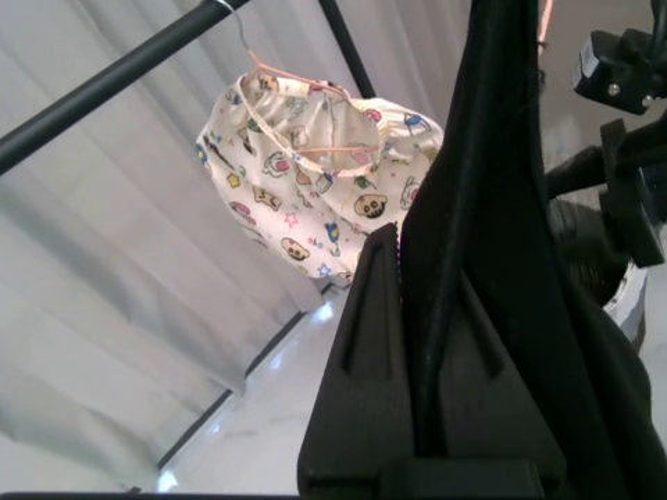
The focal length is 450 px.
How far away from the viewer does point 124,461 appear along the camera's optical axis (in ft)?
4.78

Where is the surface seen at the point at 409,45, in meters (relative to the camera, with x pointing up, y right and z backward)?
(0.755, 0.282, -1.649)

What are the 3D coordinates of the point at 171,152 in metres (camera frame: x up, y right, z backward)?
(0.274, -0.449, -1.300)

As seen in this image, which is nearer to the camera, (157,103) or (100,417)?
(157,103)

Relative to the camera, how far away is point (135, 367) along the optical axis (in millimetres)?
1454

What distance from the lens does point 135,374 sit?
146.1 cm

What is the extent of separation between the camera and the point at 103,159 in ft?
3.92

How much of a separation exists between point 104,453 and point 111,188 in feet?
2.70

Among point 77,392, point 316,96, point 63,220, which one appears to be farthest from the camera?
point 77,392

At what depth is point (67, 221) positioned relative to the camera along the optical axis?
1186 mm

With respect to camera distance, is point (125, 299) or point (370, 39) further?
point (370, 39)

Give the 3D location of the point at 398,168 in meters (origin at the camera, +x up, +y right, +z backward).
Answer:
(0.119, 0.096, -0.660)

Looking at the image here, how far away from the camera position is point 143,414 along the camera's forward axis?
1.52m

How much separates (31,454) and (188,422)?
44.8cm

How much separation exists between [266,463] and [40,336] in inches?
28.62

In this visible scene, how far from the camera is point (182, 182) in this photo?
135.0 cm

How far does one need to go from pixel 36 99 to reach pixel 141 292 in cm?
57.7

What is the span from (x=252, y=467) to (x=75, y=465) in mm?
521

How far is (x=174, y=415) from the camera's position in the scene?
157.9 centimetres

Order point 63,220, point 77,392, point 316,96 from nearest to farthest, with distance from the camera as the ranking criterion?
point 316,96 < point 63,220 < point 77,392

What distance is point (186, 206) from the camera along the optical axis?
1.38m

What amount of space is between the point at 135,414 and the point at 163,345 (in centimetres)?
25.4

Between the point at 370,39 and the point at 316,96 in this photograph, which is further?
the point at 370,39
